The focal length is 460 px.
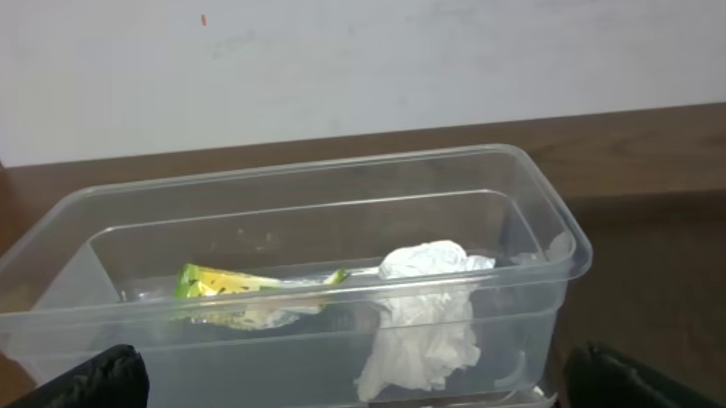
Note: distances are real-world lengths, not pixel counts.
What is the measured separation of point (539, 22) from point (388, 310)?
459 mm

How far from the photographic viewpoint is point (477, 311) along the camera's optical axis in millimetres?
225

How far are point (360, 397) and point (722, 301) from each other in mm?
251

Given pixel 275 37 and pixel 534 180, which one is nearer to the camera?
pixel 534 180

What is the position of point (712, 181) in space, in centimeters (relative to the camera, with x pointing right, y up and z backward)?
(33.0, 2.1, -44.0)

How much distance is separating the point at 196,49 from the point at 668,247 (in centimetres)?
53.9

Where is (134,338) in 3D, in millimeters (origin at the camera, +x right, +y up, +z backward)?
(-115, -68, -229)

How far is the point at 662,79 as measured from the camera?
1.889 feet

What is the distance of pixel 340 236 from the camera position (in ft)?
1.144

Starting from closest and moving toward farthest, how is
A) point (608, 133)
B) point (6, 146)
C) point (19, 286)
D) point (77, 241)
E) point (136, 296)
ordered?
1. point (19, 286)
2. point (77, 241)
3. point (136, 296)
4. point (608, 133)
5. point (6, 146)

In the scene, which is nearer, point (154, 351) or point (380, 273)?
point (154, 351)

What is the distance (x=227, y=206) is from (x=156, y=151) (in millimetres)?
366

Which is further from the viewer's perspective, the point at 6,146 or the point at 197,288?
the point at 6,146

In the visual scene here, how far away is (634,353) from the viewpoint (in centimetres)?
28.4

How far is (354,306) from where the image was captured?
22.2 centimetres

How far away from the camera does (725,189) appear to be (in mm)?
425

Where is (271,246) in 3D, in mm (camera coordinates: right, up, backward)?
(-69, -32, -352)

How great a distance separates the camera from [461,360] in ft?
0.807

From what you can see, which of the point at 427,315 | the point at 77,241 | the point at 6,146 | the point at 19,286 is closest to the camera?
the point at 427,315

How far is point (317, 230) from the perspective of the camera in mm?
346

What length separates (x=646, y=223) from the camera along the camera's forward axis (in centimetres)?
39.3

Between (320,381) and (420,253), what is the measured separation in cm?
11.9

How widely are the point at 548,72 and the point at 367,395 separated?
18.57 inches
